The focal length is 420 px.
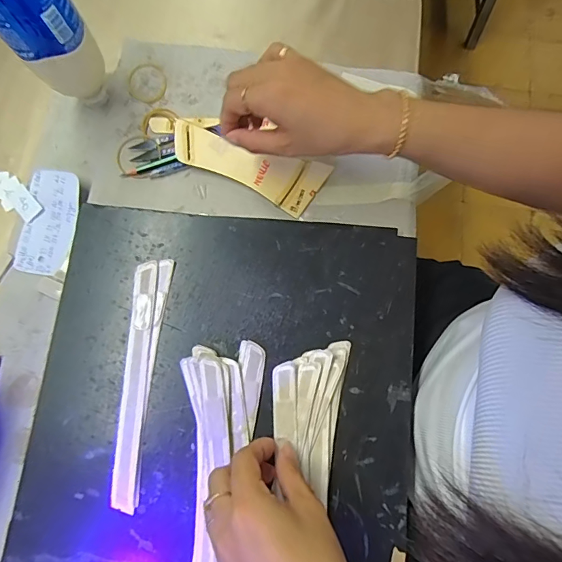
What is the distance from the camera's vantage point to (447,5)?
1.288 m

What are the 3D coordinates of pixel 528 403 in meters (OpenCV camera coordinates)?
(0.122, 0.061, 0.206)

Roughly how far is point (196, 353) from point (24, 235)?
0.733ft

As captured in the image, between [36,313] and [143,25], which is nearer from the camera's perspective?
[36,313]

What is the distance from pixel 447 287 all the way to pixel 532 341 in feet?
0.814

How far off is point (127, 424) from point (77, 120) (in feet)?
1.042

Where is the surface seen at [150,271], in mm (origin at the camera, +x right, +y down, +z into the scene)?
(-111, -8, 355)

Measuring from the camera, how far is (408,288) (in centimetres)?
36.2

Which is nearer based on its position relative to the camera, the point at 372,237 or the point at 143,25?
the point at 372,237

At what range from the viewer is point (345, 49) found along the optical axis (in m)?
0.486

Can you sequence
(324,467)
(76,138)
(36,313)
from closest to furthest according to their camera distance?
(324,467) < (36,313) < (76,138)

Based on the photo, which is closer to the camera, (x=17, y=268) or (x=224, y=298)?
(x=224, y=298)

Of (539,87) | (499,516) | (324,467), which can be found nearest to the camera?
(499,516)

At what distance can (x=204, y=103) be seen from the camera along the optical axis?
1.464ft

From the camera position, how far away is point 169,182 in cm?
42.6

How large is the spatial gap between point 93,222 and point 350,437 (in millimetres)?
287

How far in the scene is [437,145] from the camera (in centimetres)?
33.7

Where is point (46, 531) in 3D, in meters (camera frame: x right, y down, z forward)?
(-0.179, 0.192, 0.320)

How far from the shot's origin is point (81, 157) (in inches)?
17.00

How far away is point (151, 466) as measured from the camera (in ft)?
1.084

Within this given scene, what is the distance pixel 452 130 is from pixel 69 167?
367 millimetres

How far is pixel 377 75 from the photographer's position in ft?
1.487

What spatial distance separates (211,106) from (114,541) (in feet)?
1.340
